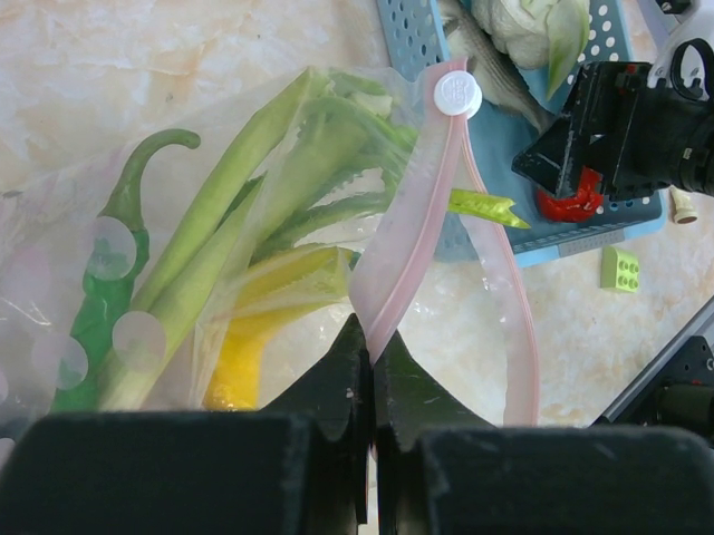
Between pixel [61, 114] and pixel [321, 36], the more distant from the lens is pixel [321, 36].
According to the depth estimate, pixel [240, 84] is 36.6 cm from the camera.
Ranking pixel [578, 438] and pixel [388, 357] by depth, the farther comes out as pixel [388, 357].
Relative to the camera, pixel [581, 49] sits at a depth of 40.9 cm.
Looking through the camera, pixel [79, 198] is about 32.0 cm away.
